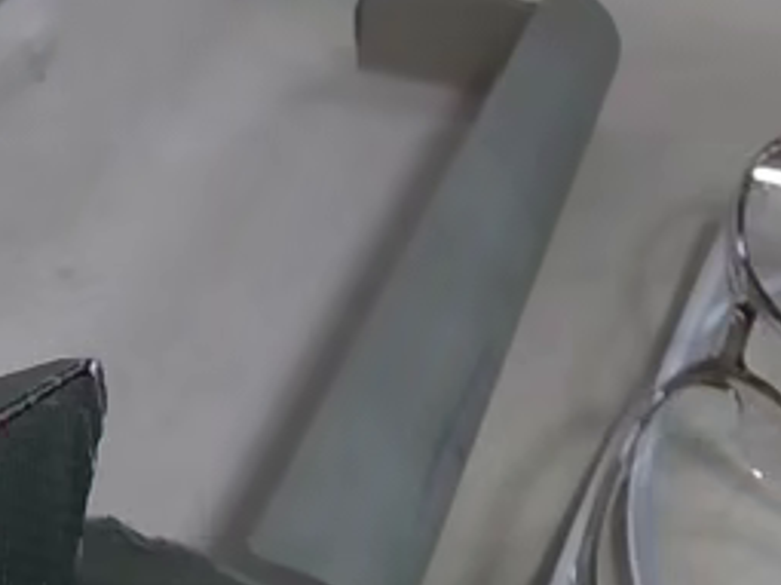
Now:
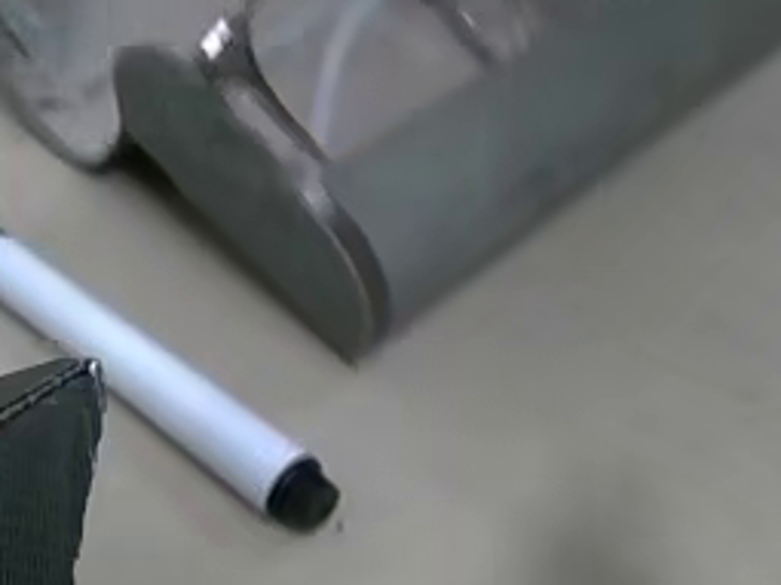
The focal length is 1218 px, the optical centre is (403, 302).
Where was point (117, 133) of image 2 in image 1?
hidden
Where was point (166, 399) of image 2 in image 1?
out of view
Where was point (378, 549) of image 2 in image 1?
out of view
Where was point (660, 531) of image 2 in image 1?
out of view
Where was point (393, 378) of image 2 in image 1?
out of view
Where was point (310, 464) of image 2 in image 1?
out of view
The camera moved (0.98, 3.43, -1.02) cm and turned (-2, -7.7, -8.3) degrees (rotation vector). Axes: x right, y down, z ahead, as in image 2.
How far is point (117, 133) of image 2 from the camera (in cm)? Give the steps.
In image 1: hidden, so can't triangulate
Depth by eye ≈ 19.4 cm
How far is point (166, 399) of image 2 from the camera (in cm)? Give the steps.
In image 1: out of view, so can't triangulate
Depth by eye ≈ 15.2 cm
